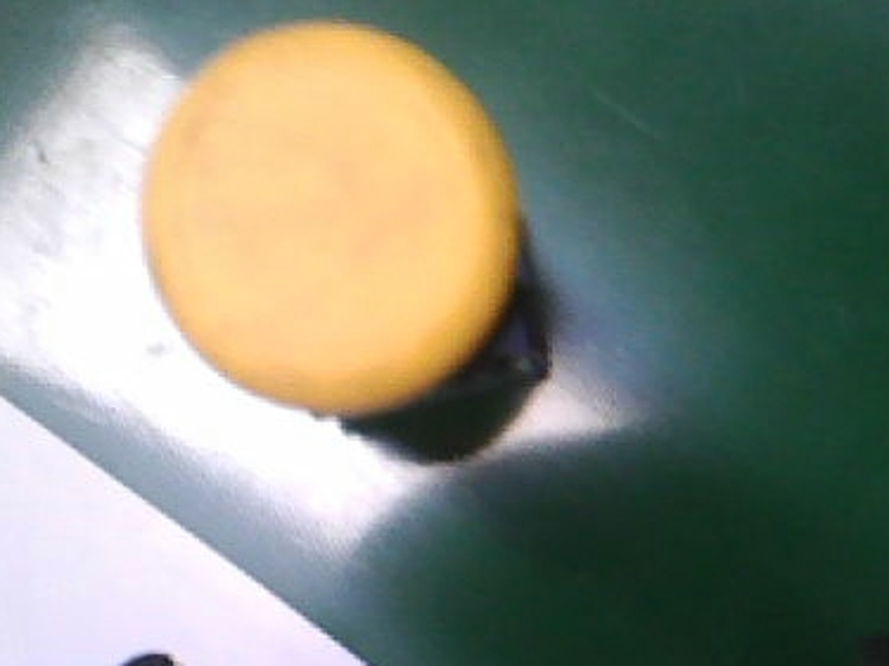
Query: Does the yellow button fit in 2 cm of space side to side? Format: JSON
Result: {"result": false}
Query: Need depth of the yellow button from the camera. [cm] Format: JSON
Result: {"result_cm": 9.9}
